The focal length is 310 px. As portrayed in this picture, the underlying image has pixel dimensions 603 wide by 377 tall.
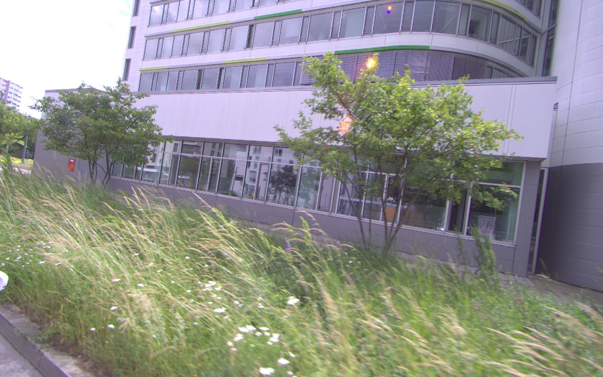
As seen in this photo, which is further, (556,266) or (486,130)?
(556,266)

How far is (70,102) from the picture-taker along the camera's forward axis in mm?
8716

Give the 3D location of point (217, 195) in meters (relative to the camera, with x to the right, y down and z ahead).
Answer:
(-4.24, 0.37, 15.77)

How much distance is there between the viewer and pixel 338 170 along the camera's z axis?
4.88 meters

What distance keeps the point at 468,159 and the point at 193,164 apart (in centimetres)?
2207

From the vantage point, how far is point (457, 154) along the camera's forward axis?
536cm

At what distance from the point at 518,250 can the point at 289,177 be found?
39.8 feet

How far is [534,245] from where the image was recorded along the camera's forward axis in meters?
11.6

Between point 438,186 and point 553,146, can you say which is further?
point 553,146

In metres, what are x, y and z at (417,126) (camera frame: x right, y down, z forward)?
(1.69, -0.87, 4.58)

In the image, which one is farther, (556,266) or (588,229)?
(556,266)

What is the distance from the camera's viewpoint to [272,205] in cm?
1423

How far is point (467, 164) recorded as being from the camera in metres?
5.02

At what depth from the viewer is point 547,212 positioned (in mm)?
10987

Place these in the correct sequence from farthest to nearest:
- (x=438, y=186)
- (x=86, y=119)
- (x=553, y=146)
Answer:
(x=553, y=146) → (x=86, y=119) → (x=438, y=186)

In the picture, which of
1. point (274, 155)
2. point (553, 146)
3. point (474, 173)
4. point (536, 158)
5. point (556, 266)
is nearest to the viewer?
point (474, 173)

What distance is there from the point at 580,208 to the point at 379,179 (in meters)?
8.48

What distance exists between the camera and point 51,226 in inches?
162

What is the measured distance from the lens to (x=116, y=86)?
9081 millimetres

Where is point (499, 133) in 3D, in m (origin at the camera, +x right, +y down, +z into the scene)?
(3.23, -0.86, 5.13)

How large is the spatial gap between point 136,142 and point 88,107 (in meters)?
1.56

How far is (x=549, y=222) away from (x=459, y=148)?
8.56 meters

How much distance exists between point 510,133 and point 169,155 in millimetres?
17387
